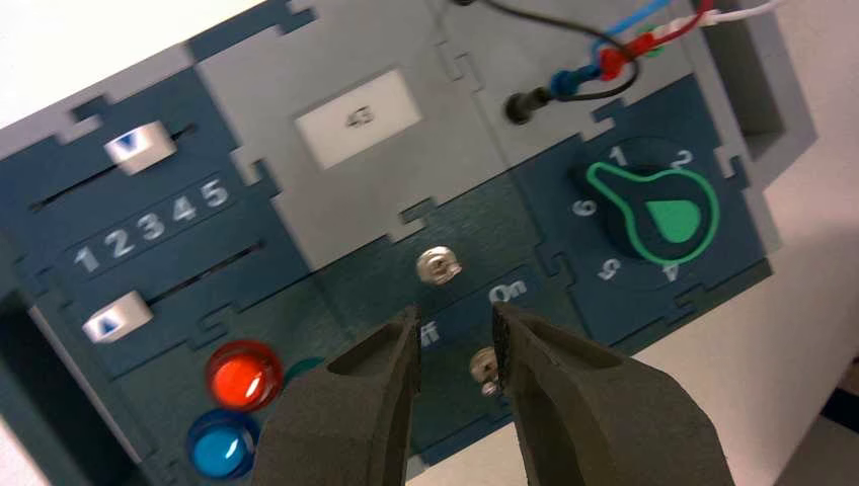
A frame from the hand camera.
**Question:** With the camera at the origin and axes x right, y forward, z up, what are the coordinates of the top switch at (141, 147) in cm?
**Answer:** (-11.0, 16.6, 3.8)

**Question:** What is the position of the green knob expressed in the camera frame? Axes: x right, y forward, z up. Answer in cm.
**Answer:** (10.0, 18.6, 1.9)

